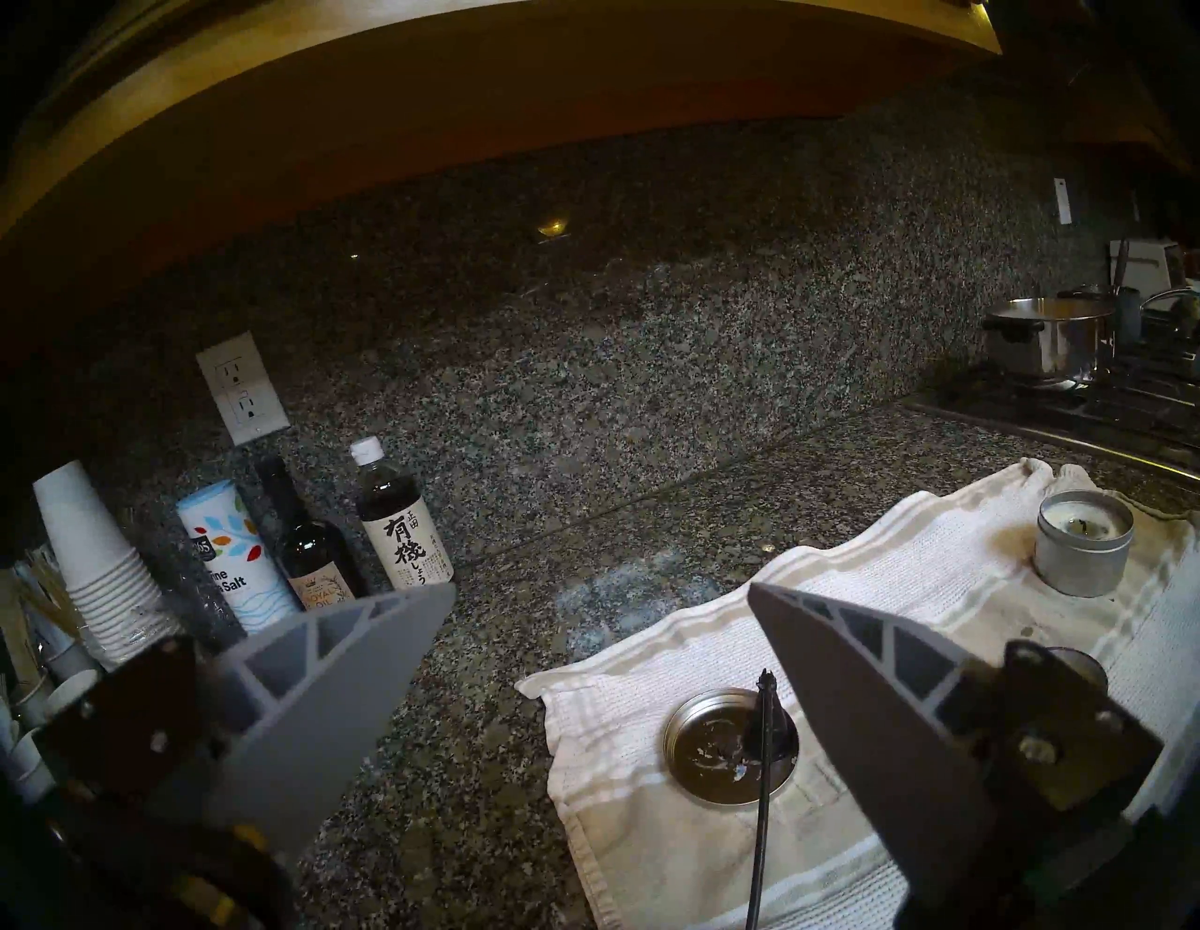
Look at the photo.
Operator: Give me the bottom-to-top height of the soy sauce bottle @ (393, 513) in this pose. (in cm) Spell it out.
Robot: eighteen centimetres
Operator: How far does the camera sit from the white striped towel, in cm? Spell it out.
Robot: twenty-two centimetres
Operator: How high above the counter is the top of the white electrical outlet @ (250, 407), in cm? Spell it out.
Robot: thirty-four centimetres
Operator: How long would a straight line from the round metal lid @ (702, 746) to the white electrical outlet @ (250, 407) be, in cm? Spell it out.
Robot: fifty-four centimetres
